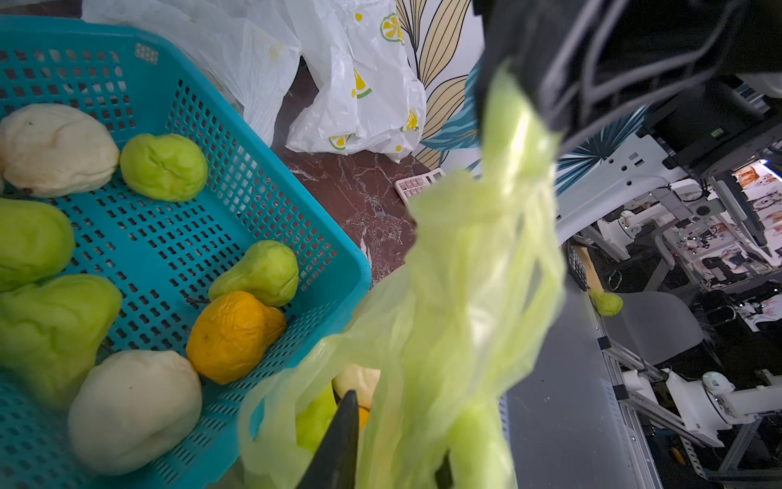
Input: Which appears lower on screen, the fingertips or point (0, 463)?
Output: point (0, 463)
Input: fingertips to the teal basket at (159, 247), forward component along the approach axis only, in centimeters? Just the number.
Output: 19.4
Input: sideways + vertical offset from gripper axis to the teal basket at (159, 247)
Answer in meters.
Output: left by 0.244 / down by 0.046
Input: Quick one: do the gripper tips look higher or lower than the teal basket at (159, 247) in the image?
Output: lower
